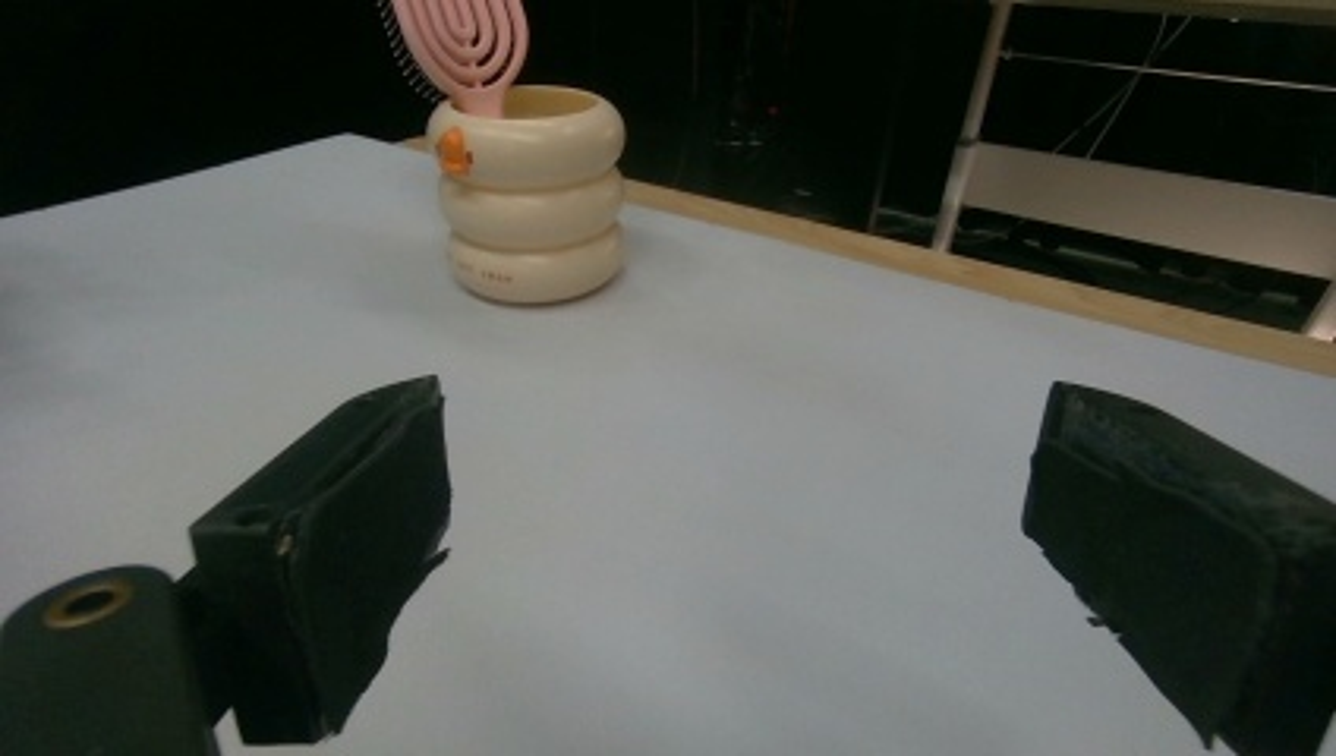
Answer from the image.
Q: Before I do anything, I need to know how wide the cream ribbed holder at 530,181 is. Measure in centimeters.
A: Looks like 9.5 centimeters.
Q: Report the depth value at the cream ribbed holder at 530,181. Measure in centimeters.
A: Maybe 33.4 centimeters.
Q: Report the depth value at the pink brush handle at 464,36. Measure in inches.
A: Roughly 13.3 inches.
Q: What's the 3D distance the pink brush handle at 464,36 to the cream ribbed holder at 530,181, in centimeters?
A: approx 8.1 centimeters
